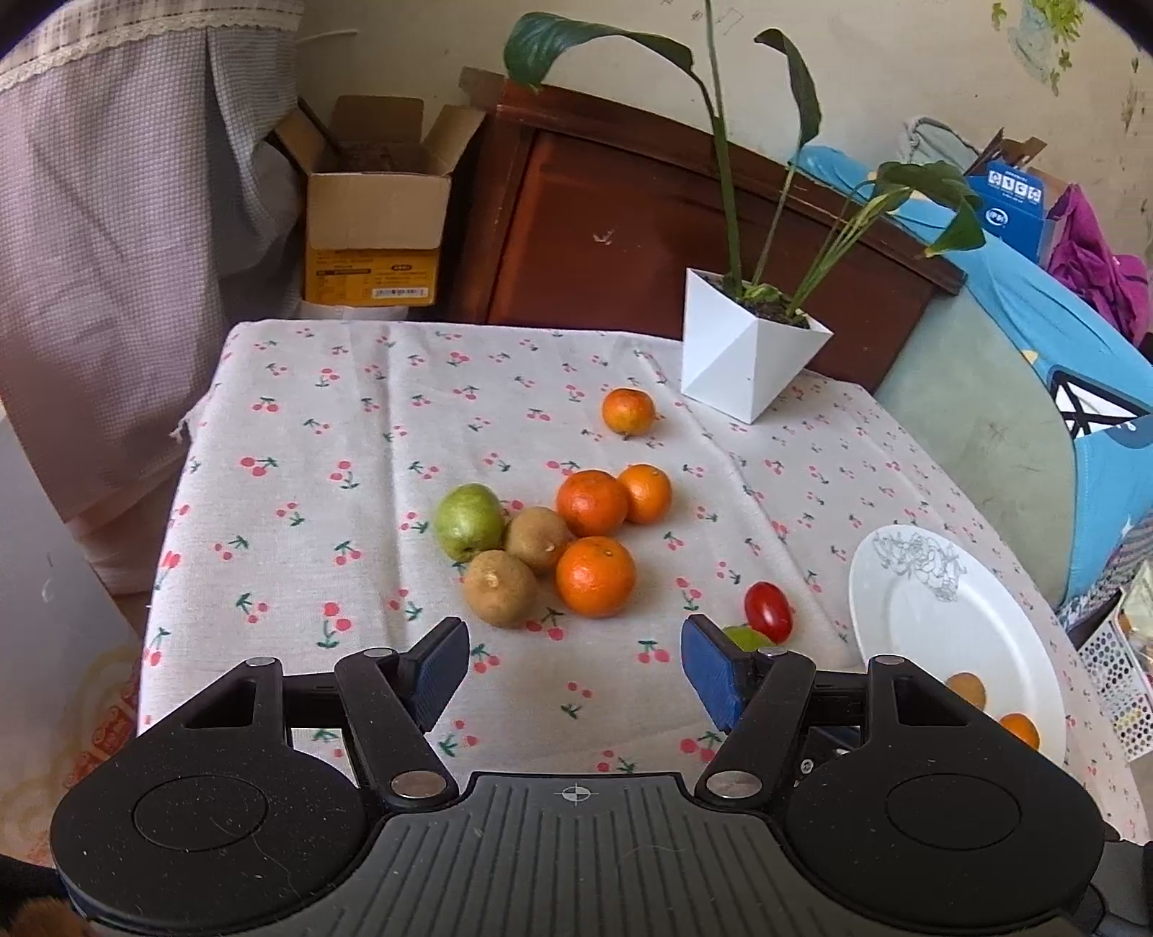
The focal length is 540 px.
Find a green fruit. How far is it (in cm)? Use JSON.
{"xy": [469, 520], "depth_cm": 20.2}
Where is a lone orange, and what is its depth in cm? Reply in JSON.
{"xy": [629, 412], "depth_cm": 30.3}
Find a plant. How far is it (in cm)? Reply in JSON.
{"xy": [749, 354], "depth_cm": 33.5}
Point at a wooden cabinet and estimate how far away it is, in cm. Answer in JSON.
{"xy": [613, 215], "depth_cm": 33.5}
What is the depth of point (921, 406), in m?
0.503
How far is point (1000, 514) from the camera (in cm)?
41.4
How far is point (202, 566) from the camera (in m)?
0.168
